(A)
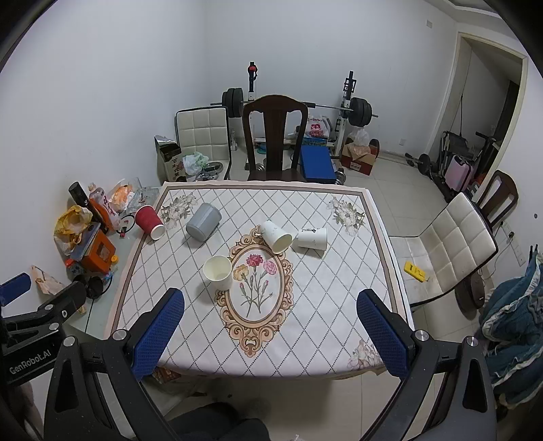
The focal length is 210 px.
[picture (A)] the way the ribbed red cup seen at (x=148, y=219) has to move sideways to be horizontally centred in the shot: right.
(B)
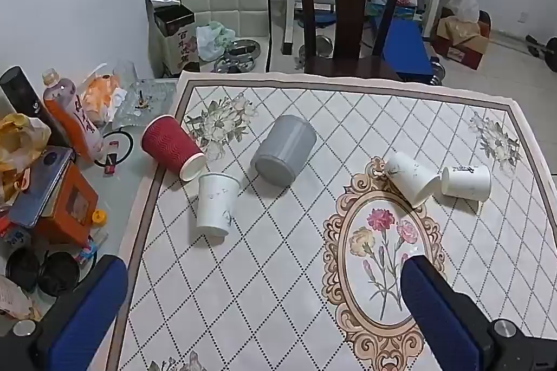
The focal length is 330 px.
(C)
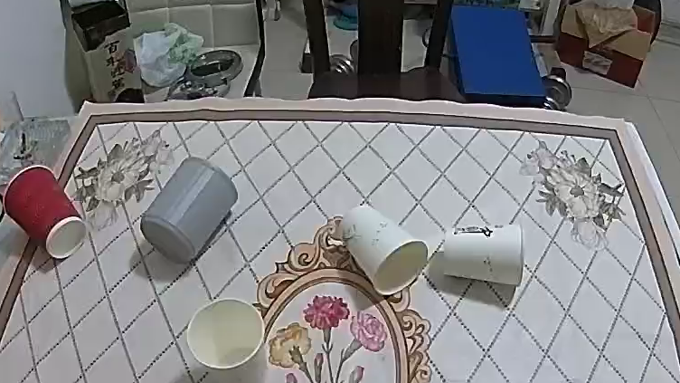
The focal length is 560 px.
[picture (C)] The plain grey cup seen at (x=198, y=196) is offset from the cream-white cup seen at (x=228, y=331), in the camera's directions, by 2 in left, 5 in up and 4 in forward.
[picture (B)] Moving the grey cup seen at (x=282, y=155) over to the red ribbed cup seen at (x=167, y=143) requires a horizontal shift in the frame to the left.
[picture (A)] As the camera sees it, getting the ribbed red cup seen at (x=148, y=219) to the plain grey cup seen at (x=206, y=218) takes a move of 9 in right, 0 in up and 0 in forward.
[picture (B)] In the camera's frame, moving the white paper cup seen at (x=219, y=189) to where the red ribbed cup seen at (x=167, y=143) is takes 4 in left, 3 in up and 2 in forward.
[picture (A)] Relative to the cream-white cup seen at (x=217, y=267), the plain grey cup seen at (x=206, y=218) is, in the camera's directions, 2 in left, 5 in up and 4 in forward.
